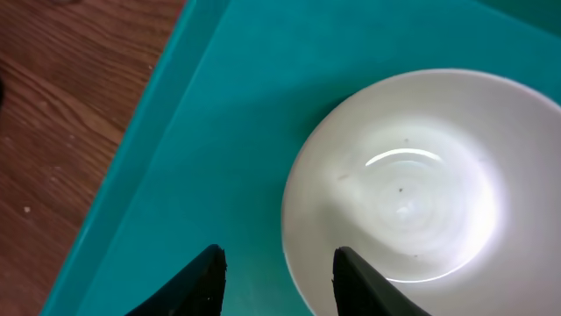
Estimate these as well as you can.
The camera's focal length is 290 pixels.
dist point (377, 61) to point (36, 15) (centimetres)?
23.4 centimetres
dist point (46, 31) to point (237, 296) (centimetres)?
22.4 centimetres
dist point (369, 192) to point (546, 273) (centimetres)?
8.7 centimetres
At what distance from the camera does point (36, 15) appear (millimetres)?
199 millimetres
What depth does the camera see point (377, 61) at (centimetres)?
15.7 centimetres
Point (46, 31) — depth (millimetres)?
198 millimetres
